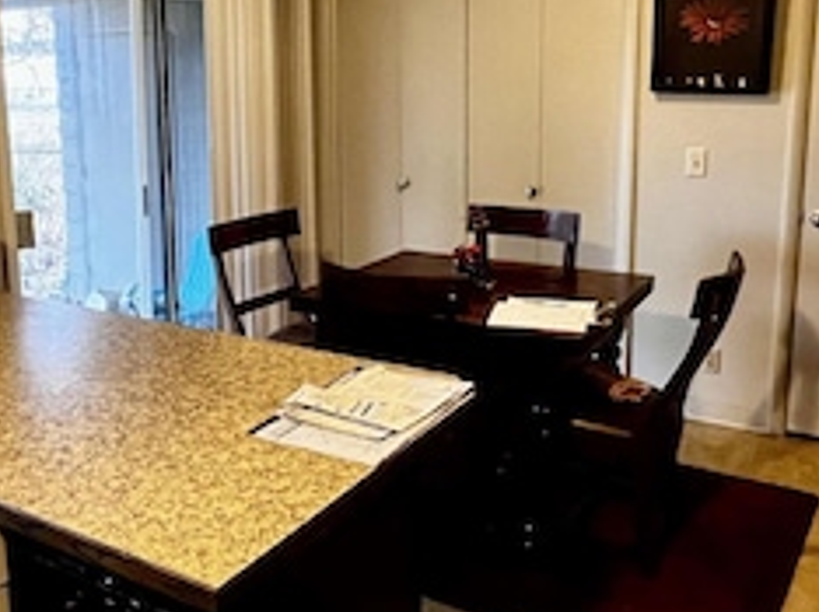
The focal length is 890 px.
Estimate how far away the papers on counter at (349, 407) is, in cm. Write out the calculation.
Edges: (253, 436), (472, 387)
True size: about 41.4 cm
Apparent size = sqrt((472 - 253)^2 + (436 - 387)^2) = 224 px
Depth = focal length * true size / apparent size = 890 * 41.4 / 224 = 164.5 cm
